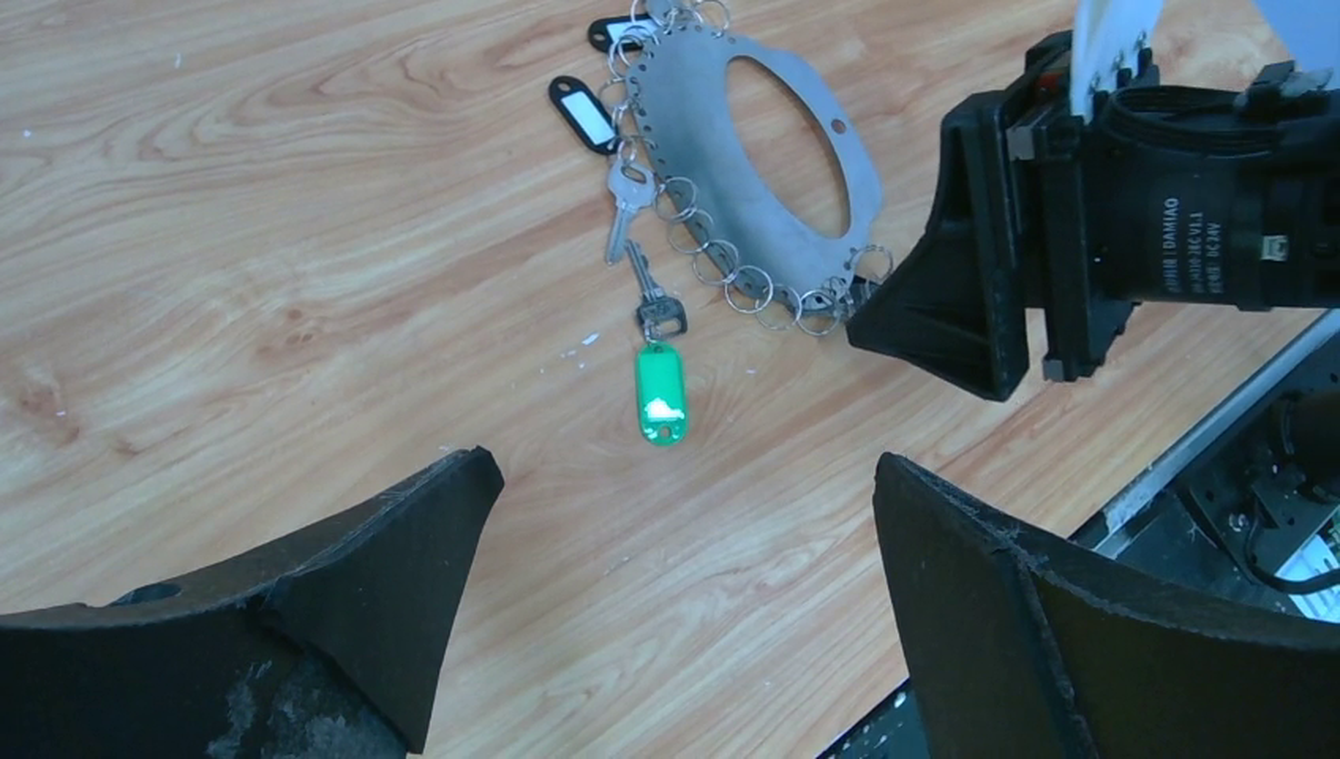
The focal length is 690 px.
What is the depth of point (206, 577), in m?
0.081
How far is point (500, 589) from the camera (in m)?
0.280
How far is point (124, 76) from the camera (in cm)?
29.1
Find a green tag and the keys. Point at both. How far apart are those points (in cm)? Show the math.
Green tag: at (661, 397), depth ≈ 31.3 cm
Keys: at (640, 261), depth ≈ 33.0 cm
Offset across the image ≈ 6.6 cm
Depth offset = 33.0 - 31.3 = 1.7 cm
Distance = √(offset across the image² + depth offset²) = √(6.6² + 1.7²) = 6.8 cm
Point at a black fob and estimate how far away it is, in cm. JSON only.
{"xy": [579, 116], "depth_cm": 33.7}
